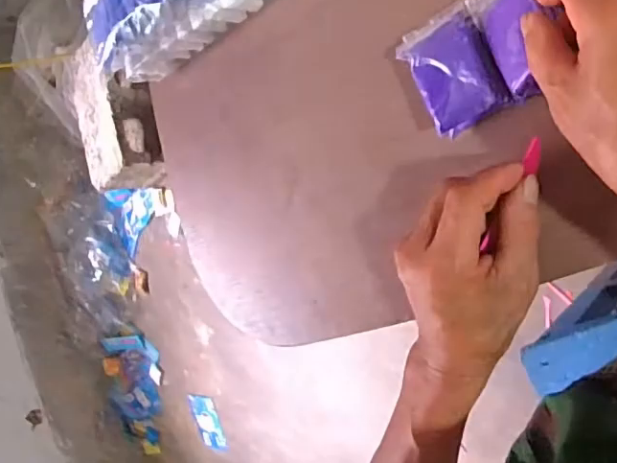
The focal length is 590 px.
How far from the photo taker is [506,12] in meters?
0.314

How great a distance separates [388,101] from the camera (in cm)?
41.0

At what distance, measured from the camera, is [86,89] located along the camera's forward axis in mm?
1514

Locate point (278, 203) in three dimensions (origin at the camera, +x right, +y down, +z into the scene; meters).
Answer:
(-0.025, -0.022, 0.492)

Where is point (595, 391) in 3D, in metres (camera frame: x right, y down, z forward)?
(0.197, 0.127, 0.386)

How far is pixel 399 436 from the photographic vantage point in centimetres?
38.4

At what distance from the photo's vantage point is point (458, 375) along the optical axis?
35.0 cm

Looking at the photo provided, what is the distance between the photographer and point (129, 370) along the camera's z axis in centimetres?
188.1

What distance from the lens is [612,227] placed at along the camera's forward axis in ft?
1.070

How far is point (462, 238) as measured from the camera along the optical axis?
31.0cm

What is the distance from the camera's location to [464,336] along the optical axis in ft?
1.089
